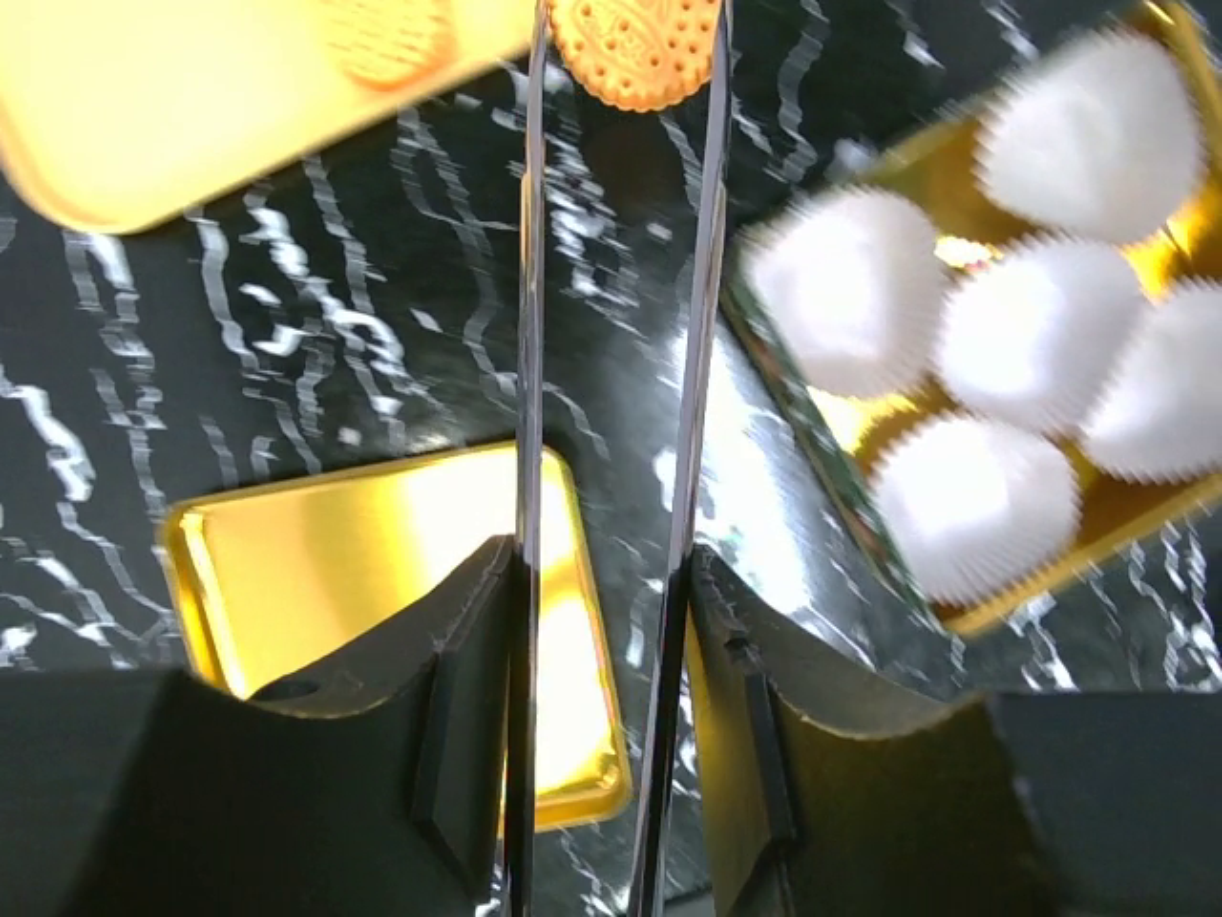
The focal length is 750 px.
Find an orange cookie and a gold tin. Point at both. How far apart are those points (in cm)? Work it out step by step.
Orange cookie: pixel (384, 42), depth ≈ 27.7 cm
Gold tin: pixel (930, 163), depth ≈ 26.8 cm
Gap across the image ≈ 20.7 cm
Depth gap = 27.7 − 26.8 = 0.9 cm
Distance = √(gap across the image² + depth gap²) = √(20.7² + 0.9²) = 20.7 cm
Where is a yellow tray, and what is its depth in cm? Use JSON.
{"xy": [287, 568], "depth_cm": 32.5}
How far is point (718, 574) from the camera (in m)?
0.12
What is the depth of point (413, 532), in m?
0.32
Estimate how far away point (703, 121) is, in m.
0.29
